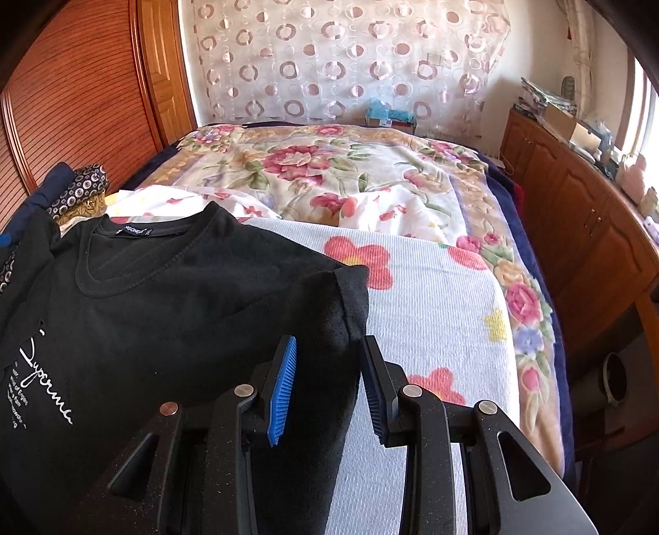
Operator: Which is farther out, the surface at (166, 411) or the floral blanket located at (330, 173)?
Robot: The floral blanket located at (330, 173)
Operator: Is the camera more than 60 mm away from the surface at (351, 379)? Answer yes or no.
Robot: Yes
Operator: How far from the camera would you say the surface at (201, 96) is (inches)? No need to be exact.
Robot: 58 in
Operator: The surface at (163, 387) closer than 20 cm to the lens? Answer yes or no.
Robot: Yes
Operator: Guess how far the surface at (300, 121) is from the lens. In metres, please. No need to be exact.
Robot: 1.58 m
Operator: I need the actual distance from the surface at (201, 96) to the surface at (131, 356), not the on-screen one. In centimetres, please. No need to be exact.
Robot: 219 cm
